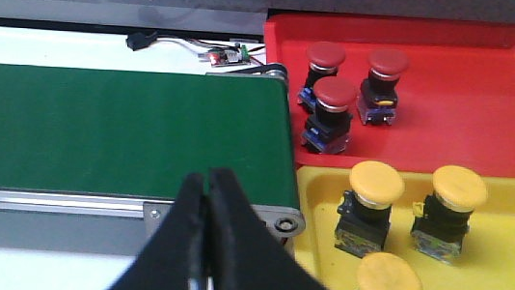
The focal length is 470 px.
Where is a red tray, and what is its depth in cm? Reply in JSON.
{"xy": [455, 90], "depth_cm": 53.4}
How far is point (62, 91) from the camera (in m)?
0.43
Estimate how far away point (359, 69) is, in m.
0.56
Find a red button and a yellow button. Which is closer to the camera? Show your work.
Red button: at (325, 53), depth: about 46.4 cm
Yellow button: at (390, 285), depth: about 28.0 cm
Depths: 28.0 < 46.4
Closer: yellow button
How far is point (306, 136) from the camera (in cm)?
45.5
